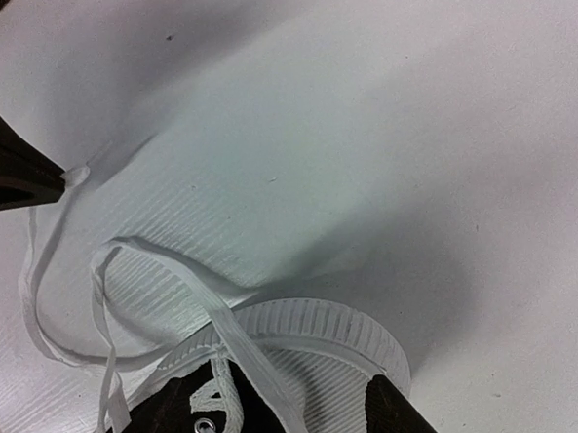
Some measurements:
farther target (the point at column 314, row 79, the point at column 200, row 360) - The point at column 314, row 79.
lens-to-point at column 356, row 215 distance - 15.8 centimetres.
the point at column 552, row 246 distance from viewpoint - 14.6 centimetres.
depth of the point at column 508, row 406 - 14.3 centimetres.
